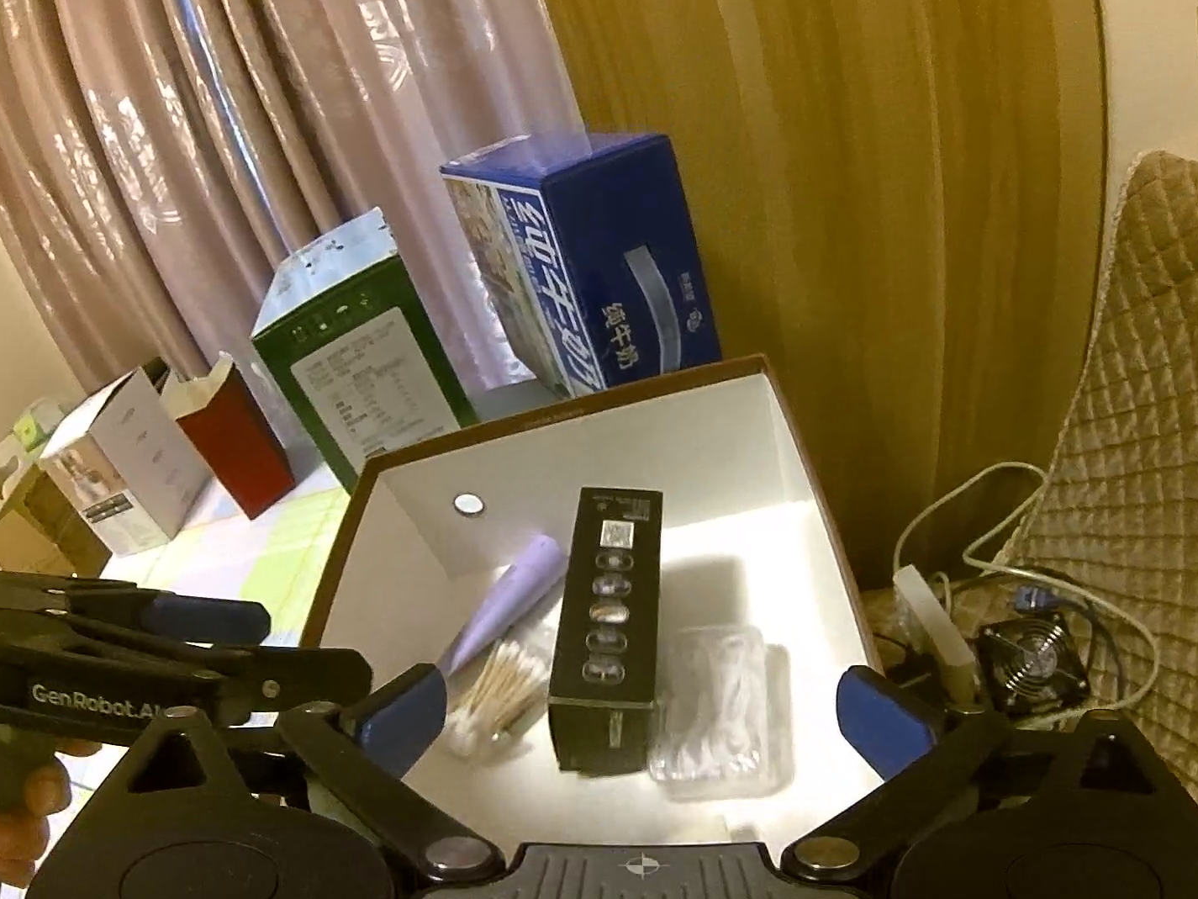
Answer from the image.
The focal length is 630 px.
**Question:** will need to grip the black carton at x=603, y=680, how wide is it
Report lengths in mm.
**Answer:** 43 millimetres.

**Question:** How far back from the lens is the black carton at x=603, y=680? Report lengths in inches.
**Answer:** 10.1 inches.

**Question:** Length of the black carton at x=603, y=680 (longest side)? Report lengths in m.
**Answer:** 0.148 metres.

